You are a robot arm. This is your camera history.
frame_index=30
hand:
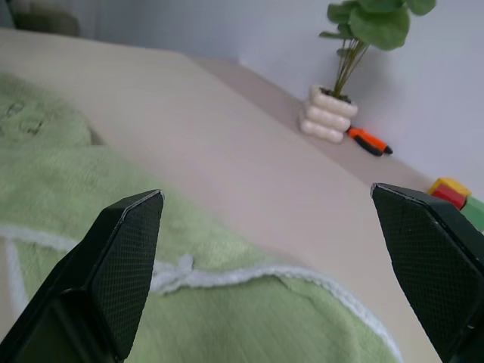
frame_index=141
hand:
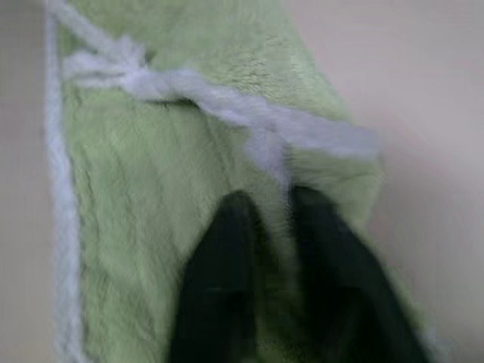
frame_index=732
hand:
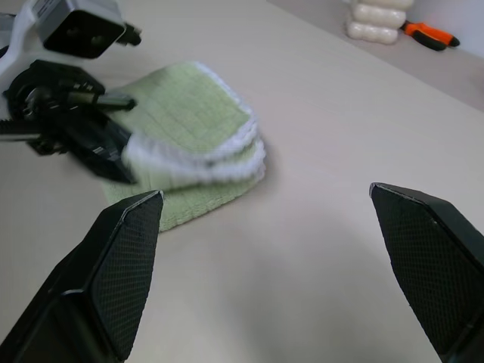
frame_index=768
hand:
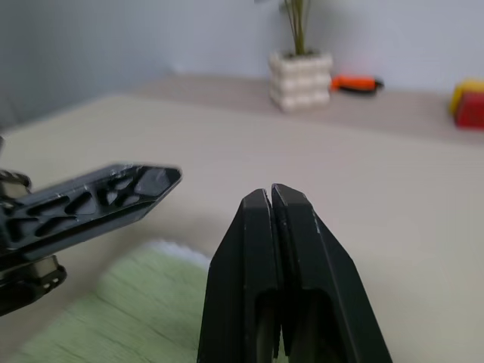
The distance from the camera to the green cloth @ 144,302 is 19 centimetres.
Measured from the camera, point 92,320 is 19 centimetres away.
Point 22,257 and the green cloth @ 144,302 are 10 centimetres apart.
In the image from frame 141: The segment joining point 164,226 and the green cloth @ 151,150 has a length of 3 centimetres.
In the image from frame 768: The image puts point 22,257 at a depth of 11 centimetres.
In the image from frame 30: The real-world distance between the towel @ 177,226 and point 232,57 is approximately 72 centimetres.
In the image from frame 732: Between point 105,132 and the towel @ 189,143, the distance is 7 centimetres.
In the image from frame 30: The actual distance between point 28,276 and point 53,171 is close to 11 centimetres.
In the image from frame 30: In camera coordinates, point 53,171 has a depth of 26 centimetres.
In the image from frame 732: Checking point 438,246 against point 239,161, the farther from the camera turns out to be point 239,161.
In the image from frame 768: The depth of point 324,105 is 48 centimetres.
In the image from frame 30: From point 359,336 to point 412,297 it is 17 centimetres.
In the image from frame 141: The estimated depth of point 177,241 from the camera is 9 centimetres.
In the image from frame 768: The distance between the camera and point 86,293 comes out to 20 centimetres.
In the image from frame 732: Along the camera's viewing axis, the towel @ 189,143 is 26 centimetres out.
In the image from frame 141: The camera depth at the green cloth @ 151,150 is 11 centimetres.
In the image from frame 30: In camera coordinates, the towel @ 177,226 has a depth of 26 centimetres.
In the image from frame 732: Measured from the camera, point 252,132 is 25 centimetres away.
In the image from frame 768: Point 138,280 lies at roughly 21 centimetres from the camera.
